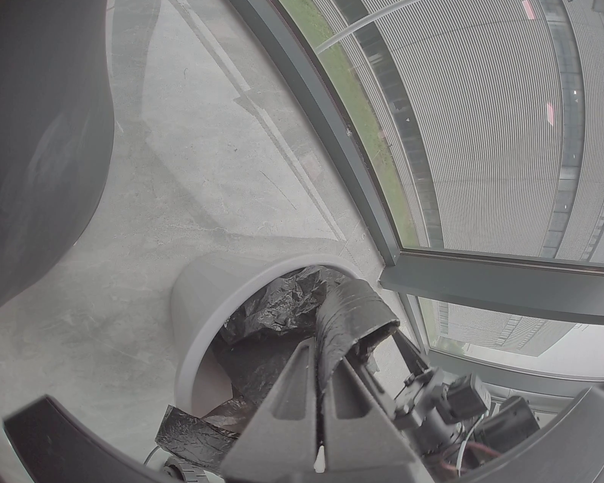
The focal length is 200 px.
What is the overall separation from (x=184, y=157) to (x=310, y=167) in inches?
10.98

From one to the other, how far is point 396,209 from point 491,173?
0.325 meters

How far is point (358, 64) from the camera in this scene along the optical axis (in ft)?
1.166

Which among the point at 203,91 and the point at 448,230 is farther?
the point at 448,230

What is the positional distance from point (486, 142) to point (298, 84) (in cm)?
46.0

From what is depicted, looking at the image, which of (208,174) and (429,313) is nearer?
(208,174)

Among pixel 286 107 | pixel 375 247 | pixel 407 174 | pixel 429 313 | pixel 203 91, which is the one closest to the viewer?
pixel 203 91

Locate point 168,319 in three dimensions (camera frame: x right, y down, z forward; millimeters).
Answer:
(-228, 131, 286)

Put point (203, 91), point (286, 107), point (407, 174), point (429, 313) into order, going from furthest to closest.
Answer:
point (429, 313), point (407, 174), point (286, 107), point (203, 91)

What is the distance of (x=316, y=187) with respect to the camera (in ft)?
1.566

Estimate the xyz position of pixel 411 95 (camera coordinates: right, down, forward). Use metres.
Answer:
(0.249, -0.341, 0.351)

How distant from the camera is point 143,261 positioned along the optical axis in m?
0.259

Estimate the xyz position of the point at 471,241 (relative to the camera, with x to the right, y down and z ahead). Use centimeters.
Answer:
(56.8, 0.0, 52.6)

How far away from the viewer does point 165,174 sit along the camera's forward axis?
268 mm

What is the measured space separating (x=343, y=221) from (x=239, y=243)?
1.028ft

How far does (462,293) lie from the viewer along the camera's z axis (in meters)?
0.500

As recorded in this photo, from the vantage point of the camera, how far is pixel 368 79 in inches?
14.81

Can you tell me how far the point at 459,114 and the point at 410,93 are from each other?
0.405ft

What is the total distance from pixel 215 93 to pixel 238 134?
0.301 ft

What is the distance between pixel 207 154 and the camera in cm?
30.6

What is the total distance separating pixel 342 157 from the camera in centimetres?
48.3

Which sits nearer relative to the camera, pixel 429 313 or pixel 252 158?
pixel 252 158

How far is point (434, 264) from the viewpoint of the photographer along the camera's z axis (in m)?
0.623
